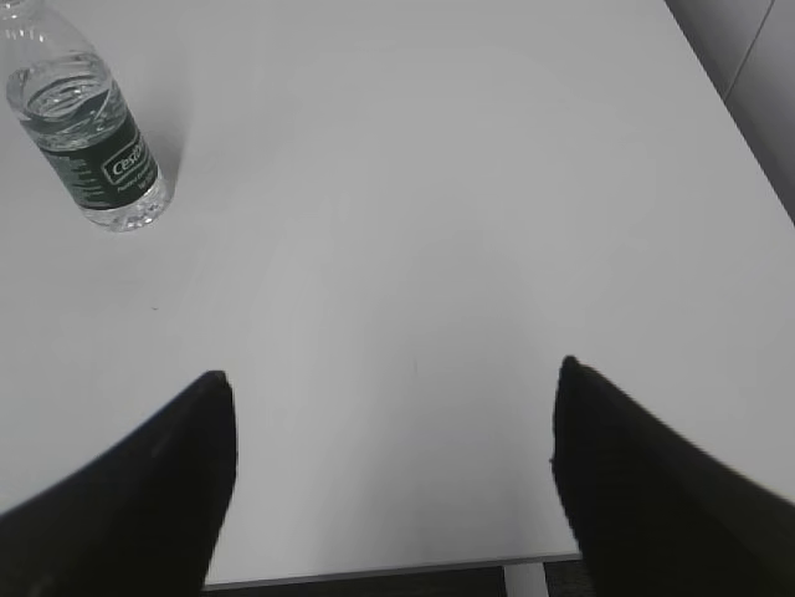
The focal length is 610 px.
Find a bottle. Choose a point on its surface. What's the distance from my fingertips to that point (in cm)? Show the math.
Where the fingertips would meet: at (394, 403), depth ~ 12.1 cm
Bottle: at (86, 136), depth ~ 36.4 cm
Forward = object depth - fingertip depth = 36.4 - 12.1 = 24.3 cm
Right of the fingertips ~ -18.5 cm
Down from the fingertips ~ -10.8 cm
Total distance = sqrt(forward**2 + right**2 + down**2) = sqrt(24.3**2 + (-18.5)**2 + (-10.8)**2) = 32.4 cm
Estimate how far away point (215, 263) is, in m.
0.416
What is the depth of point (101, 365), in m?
0.374
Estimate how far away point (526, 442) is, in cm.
33.8
